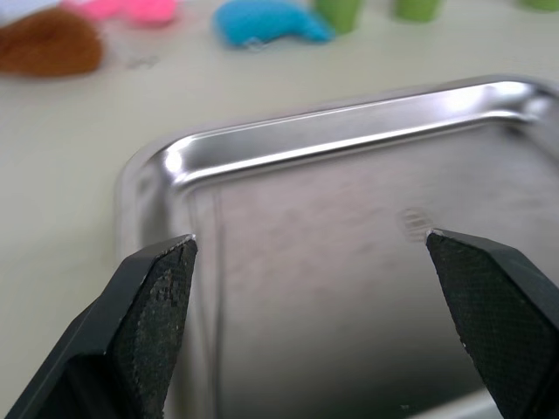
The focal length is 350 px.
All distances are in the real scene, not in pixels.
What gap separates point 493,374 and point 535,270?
0.024 metres

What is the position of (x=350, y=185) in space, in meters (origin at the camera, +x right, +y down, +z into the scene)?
(0.042, -0.014, 0.206)

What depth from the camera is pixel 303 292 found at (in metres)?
0.158

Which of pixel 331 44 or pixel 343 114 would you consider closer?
pixel 343 114

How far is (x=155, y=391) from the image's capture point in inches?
2.73

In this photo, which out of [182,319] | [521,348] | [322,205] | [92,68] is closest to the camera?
[521,348]

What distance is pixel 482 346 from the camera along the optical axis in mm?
77

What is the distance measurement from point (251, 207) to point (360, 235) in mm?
61

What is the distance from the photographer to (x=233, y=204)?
0.193 meters

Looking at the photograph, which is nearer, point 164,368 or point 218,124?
point 164,368

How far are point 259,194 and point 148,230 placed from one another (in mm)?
65

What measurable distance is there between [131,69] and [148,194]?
0.176 metres

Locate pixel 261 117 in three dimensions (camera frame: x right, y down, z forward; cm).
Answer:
(-1.1, -5.3, 20.3)

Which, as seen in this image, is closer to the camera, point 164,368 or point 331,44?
point 164,368

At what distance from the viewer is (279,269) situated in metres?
0.166

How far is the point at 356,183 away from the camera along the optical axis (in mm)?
207

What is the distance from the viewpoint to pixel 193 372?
0.134 meters

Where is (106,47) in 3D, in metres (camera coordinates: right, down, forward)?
(-0.161, -0.149, 0.316)

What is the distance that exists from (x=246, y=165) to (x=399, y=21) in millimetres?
286

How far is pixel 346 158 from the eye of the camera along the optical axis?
221 mm

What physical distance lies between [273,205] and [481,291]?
0.129m

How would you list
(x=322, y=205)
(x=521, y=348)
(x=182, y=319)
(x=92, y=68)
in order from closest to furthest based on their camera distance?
(x=521, y=348), (x=182, y=319), (x=322, y=205), (x=92, y=68)

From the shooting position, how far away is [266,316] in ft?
0.492
